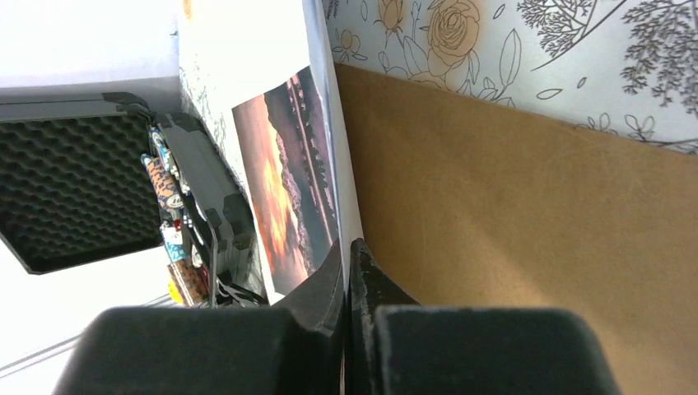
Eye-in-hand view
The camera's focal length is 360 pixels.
The picture puts the point at (533,44) at a depth of 13 cm.
As far as I can tell, the point at (681,235) is 11 cm from the camera.
The distance between the lens and the point at (680,137) is 11 cm.
The camera depth at the point at (53,258) is 58 cm.
The straight-line distance between the point at (232,326) and the point at (53,258) is 73 cm.
The point at (442,248) sits 19 cm from the camera.
The estimated depth of the point at (232,326) from the camera is 3 cm.
The point at (388,181) is at a depth of 21 cm.
